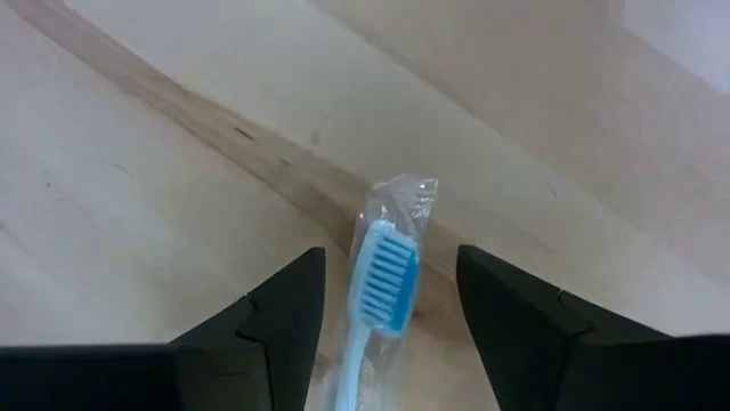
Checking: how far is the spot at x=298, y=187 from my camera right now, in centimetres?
About 11.7 cm.
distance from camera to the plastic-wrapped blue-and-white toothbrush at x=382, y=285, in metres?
About 0.108 m.
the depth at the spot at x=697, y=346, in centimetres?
About 3.9 cm.
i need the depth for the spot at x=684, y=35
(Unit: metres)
About 0.103 m.
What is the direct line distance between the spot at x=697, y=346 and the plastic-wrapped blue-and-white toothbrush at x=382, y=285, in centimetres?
About 7.5 cm.
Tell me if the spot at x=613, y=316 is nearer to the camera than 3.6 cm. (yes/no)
No.
